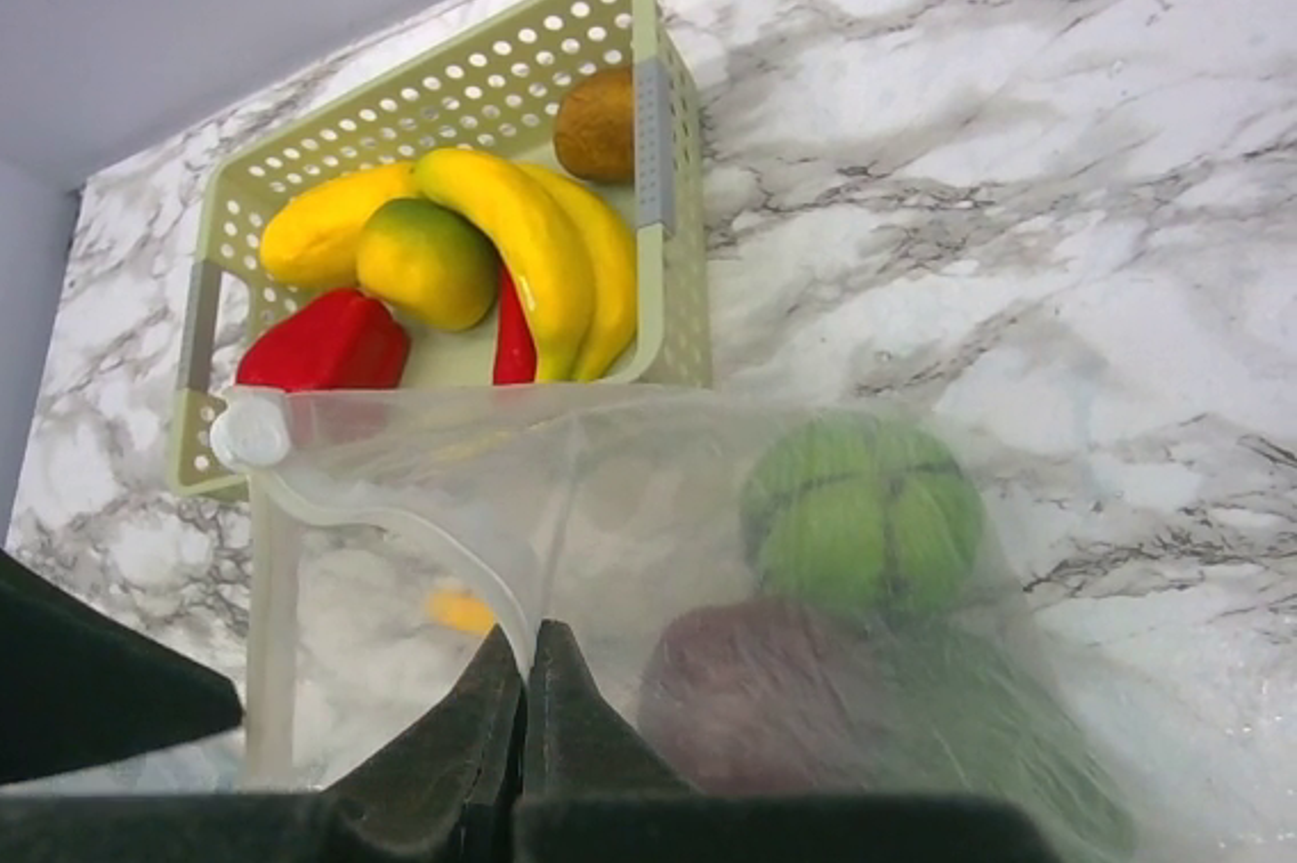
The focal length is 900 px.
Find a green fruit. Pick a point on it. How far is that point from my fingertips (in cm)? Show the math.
Where the fingertips would meet: pixel (535, 644), depth ≈ 14.9 cm
Green fruit: pixel (864, 514), depth ≈ 33.6 cm
Forward = object depth - fingertip depth = 33.6 - 14.9 = 18.7 cm
Right of the fingertips ≈ 11.6 cm
Down from the fingertips ≈ -2.4 cm
Straight-line distance = √(forward² + right² + down²) = √(18.7² + 11.6² + (-2.4)²) = 22.1 cm
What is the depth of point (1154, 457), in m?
0.314
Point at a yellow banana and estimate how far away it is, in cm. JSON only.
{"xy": [537, 240], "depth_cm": 40.0}
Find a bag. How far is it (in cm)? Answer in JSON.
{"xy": [782, 583], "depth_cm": 33.1}
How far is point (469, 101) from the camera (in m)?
0.470
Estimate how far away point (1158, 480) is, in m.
0.312
